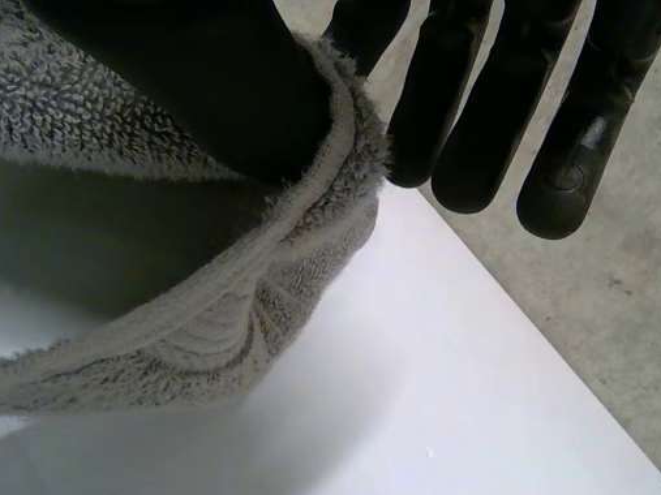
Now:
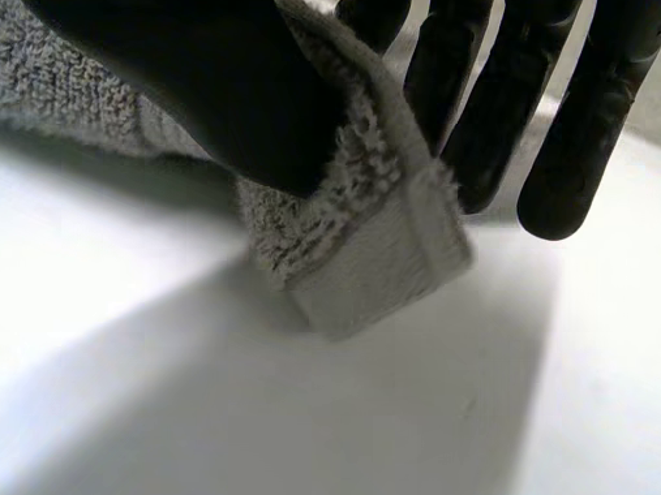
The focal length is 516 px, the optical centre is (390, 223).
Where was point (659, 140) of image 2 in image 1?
[536, 319]
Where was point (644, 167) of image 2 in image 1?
[490, 345]
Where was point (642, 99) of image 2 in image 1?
[535, 279]
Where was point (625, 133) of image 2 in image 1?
[510, 301]
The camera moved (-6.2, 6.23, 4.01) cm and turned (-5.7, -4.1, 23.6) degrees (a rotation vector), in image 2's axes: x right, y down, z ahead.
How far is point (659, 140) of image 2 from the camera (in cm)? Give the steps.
Same point in image 1: (536, 319)
Lens distortion: small
Without the rotation = (536, 319) rotated by (5.7, 4.1, -23.6) degrees = (591, 195)
Parallax in x = 591 - 659 = -68 px
Pixels from centre = 591 - 390 = 201 px
Depth = (focal length · move right - pixels from centre · move ahead) / parallax = (516 · (-6.2) - 201 · 4.01) / (-68) = (-3199.2 - 806.01) / (-68) = -4005.21 / (-68) = 58.9 cm
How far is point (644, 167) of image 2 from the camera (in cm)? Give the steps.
Same point in image 1: (490, 345)
Lens distortion: small
Without the rotation = (490, 345) rotated by (5.7, 4.1, -23.6) degrees = (557, 237)
Parallax in x = 557 - 644 = -87 px
Pixels from centre = 557 - 390 = 167 px
Depth = (focal length · move right - pixels from centre · move ahead) / parallax = (516 · (-6.2) - 167 · 4.01) / (-87) = (-3199.2 - 669.67) / (-87) = -3868.87 / (-87) = 44.5 cm
